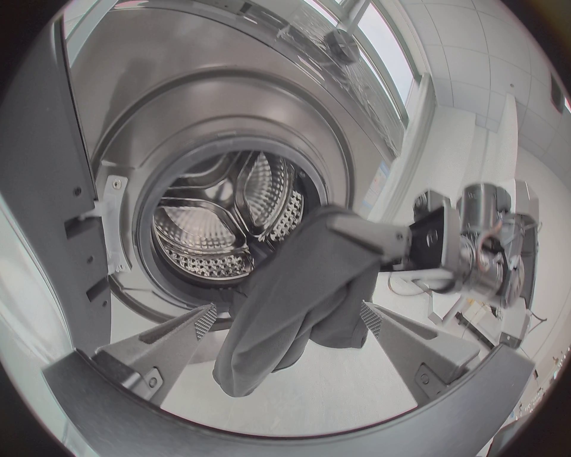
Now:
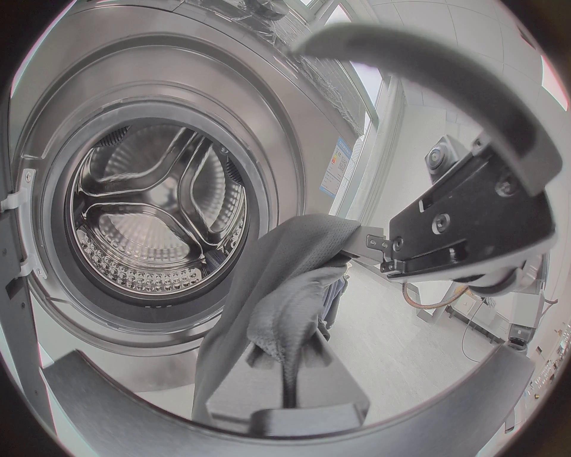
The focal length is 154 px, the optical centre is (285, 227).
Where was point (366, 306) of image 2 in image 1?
[381, 303]
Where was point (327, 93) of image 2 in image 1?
[378, 126]
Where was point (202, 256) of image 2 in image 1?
[245, 245]
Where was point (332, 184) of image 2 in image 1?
[371, 197]
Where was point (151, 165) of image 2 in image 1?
[209, 167]
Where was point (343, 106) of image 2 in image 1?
[389, 135]
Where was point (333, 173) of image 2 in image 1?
[373, 189]
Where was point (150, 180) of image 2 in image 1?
[207, 179]
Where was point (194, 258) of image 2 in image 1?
[238, 246]
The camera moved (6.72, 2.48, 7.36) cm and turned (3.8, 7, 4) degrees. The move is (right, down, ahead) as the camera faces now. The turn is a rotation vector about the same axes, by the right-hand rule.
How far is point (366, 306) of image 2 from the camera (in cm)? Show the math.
In image 1: (381, 303)
Lens distortion: too large to triangulate
Depth by eye ~ 109.9 cm
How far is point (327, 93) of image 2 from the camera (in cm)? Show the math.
In image 1: (378, 126)
Lens distortion: too large to triangulate
Depth by eye ~ 19.0 cm
